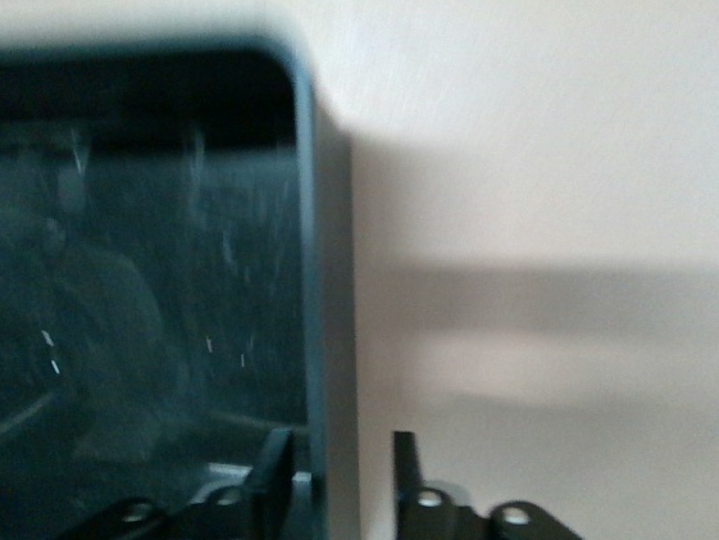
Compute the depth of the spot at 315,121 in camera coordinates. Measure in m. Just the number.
0.122

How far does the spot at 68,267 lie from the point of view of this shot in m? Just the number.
0.237

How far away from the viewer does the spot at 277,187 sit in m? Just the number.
0.215

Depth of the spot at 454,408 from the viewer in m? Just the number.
0.223

